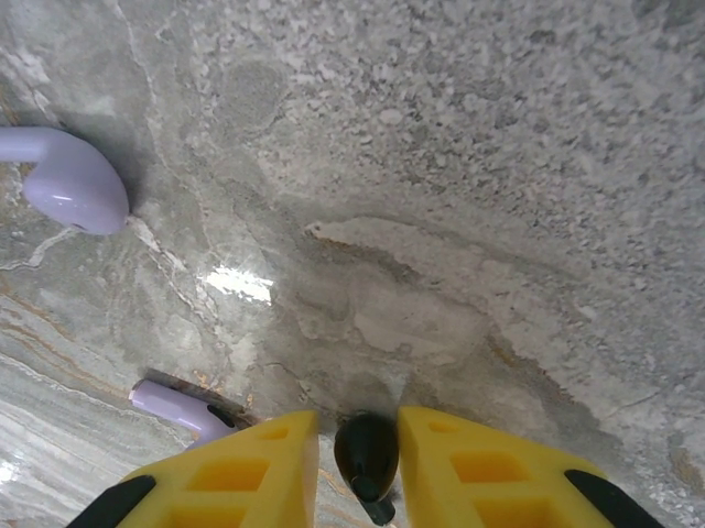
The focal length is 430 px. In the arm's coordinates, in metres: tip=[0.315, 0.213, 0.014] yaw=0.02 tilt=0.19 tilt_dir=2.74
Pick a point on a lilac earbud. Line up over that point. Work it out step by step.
Lilac earbud: at (72, 186)
Spot straight below the gripper: (358, 427)
Gap right in the picture ≈ -0.045 m
Gap up in the picture ≈ 0.054 m
Picture right, in the arm's axes = (cos(yaw), sin(yaw)) = (cos(0.02), sin(0.02)) = (1.000, 0.020)
Picture up, in the arm's axes = (-sin(yaw), cos(yaw)) = (-0.020, 1.000)
Move = gap right * picture right + gap up * picture up = -0.045 * (1.000, 0.020) + 0.054 * (-0.020, 1.000) = (-0.046, 0.053) m
Goal = tip + move = (0.315, 0.213) + (-0.046, 0.053) = (0.269, 0.266) m
Length of the move = sqrt((-0.046)^2 + 0.053^2) = 0.070 m
Lined up to begin with (within 0.02 m)? 0.070 >= 0.02, so no
